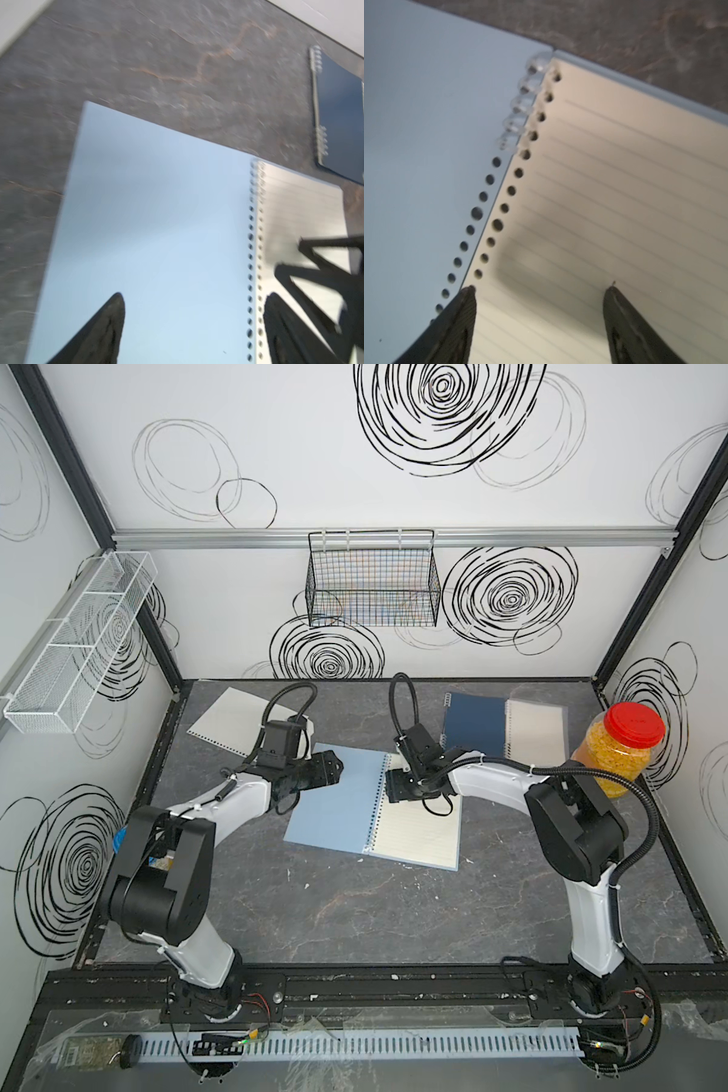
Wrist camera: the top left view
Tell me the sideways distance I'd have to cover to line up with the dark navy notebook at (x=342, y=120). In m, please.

0.259 m to the right

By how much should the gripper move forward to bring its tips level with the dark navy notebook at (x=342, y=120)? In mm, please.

~308 mm

